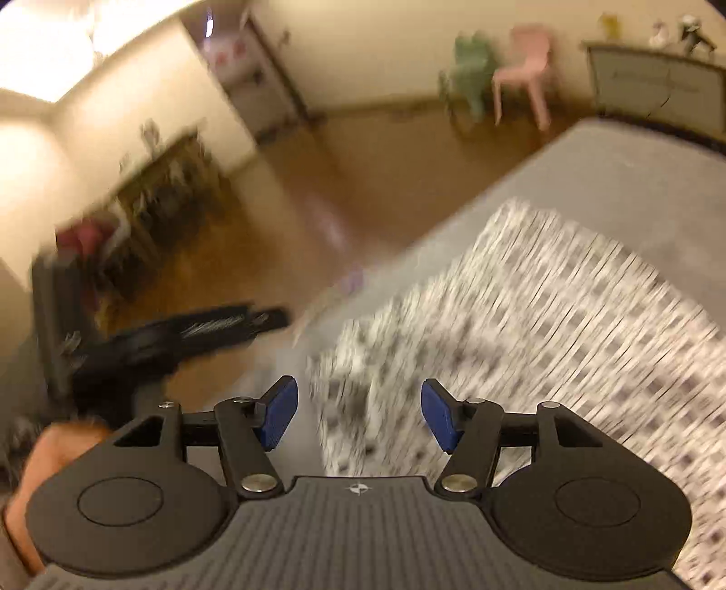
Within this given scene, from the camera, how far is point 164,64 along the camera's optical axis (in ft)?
7.860

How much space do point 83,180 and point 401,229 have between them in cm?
330.9

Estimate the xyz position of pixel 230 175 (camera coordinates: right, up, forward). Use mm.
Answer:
(-1405, 1387, 3256)

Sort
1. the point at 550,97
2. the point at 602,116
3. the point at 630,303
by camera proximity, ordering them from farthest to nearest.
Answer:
the point at 550,97 → the point at 602,116 → the point at 630,303

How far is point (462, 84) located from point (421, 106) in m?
0.737

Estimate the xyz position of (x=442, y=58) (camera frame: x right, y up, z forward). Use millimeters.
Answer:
(564, 1731, 1877)

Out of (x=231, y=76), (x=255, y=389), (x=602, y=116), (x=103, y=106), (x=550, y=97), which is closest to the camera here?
(x=255, y=389)

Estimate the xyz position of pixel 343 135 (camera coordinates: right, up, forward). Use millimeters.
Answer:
(-151, 1401, 2561)

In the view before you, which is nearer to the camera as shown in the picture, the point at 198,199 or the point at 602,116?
the point at 602,116

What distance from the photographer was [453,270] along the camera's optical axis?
0.310 metres

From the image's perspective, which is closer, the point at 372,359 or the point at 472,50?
the point at 372,359

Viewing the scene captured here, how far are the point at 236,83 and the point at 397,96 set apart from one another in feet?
7.196

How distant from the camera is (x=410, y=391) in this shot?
0.245 m

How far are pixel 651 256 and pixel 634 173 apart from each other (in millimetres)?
151

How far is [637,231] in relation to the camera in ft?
0.788

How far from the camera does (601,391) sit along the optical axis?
17.9cm

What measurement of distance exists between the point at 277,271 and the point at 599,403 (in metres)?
1.400

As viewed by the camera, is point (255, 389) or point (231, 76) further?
point (231, 76)

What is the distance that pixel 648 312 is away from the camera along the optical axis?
19.2 centimetres

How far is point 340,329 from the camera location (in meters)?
0.319

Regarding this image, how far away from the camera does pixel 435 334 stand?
271 millimetres

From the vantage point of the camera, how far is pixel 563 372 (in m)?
0.201

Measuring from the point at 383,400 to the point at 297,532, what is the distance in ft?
0.683
